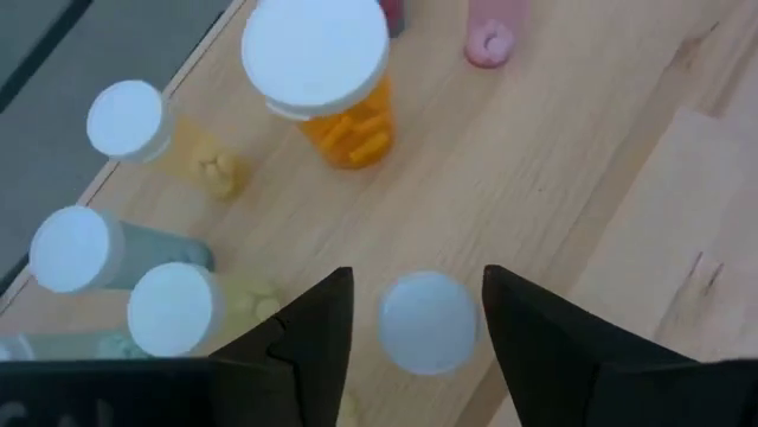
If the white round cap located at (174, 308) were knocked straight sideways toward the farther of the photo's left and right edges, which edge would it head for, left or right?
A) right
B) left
A

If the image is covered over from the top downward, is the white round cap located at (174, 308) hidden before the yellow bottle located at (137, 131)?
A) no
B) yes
A

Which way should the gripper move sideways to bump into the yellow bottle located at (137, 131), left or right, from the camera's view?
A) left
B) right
A

